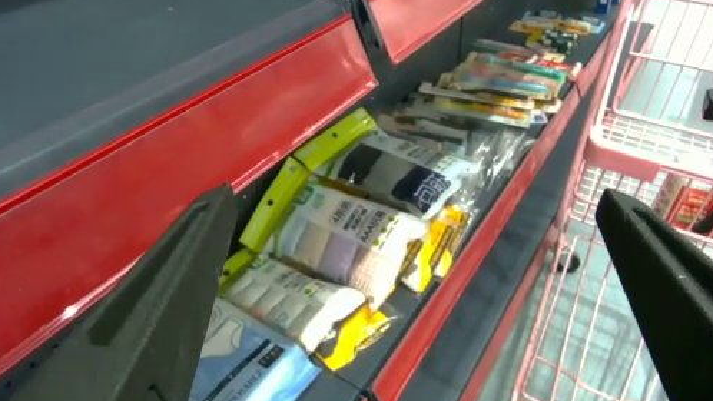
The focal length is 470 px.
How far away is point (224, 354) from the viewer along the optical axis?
52.6 cm

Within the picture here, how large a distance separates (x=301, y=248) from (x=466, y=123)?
15.88 inches

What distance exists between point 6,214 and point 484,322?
3.395 ft

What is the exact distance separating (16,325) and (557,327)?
1210 mm

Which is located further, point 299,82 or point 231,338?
point 231,338

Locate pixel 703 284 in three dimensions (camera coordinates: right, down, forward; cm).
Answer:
(7.5, 1.8, 9.7)

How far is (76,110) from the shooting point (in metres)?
0.166

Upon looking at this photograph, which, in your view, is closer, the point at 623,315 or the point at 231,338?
the point at 231,338

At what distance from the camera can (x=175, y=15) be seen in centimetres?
23.5

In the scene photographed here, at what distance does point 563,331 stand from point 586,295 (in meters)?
0.142

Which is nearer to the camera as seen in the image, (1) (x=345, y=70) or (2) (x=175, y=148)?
(2) (x=175, y=148)

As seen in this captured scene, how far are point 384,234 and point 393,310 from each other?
98mm

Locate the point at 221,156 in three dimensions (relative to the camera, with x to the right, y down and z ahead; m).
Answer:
(-0.054, -0.017, 0.194)

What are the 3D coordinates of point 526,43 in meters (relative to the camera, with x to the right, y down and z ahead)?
(0.452, -0.417, 1.250)

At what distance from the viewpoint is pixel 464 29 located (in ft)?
3.861

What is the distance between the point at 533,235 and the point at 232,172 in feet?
3.879

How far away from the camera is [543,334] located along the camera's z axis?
1.128 metres

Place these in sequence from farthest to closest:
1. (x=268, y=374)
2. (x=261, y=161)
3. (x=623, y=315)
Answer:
1. (x=623, y=315)
2. (x=268, y=374)
3. (x=261, y=161)

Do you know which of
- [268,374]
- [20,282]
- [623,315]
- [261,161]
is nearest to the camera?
[20,282]

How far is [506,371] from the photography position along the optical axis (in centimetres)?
105.7

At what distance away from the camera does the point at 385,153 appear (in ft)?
2.313

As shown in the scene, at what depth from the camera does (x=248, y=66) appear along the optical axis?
198 millimetres

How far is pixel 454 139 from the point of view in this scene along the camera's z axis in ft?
2.675
